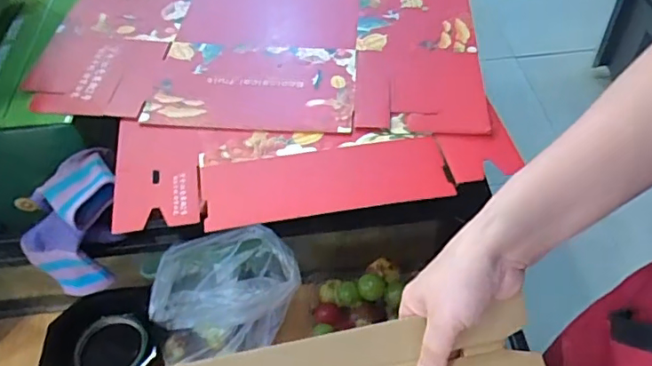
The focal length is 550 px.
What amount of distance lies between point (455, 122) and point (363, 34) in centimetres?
18.2

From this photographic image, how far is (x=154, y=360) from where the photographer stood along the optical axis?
621 mm

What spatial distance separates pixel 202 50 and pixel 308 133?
192mm

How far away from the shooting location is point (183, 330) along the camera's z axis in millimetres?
635

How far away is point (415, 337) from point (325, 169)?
0.198 m

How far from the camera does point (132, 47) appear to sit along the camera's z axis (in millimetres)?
671

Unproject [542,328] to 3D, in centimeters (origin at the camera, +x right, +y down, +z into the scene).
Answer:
(37.6, 25.3, 96.3)

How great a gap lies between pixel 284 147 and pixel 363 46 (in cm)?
19.9

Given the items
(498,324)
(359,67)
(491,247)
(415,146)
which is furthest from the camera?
(359,67)

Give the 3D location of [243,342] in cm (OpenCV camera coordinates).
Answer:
(-9.1, 17.6, 61.0)

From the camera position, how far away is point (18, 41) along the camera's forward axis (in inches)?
26.51

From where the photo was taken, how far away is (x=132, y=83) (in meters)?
0.629

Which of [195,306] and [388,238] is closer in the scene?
[195,306]

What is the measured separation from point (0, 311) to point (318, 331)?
0.401 metres

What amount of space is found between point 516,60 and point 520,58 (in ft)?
0.112

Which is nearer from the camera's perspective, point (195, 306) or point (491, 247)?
point (491, 247)

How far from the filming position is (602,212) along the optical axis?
1.279 ft

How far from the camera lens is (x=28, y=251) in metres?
0.597

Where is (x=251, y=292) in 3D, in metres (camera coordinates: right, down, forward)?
(-0.078, 0.116, 0.585)

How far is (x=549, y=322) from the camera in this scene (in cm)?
95.9

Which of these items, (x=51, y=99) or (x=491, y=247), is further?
(x=51, y=99)

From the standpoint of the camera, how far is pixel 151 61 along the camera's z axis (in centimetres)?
65.9

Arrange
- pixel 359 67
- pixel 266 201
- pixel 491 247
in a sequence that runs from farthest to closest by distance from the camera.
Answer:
1. pixel 359 67
2. pixel 266 201
3. pixel 491 247
